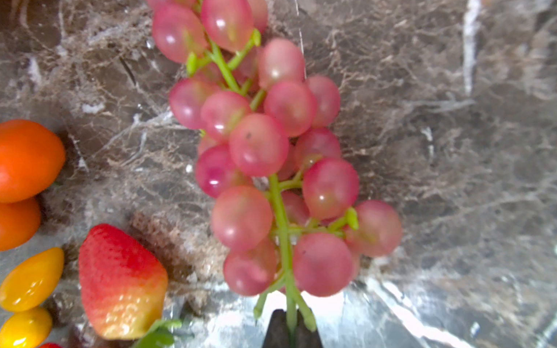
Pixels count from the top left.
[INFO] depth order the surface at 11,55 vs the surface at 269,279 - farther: surface at 11,55
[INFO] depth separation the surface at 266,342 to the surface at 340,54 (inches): 1.3
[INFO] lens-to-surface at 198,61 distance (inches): 3.9
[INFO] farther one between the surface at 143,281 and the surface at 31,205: surface at 31,205
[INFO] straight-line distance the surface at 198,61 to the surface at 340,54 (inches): 2.3
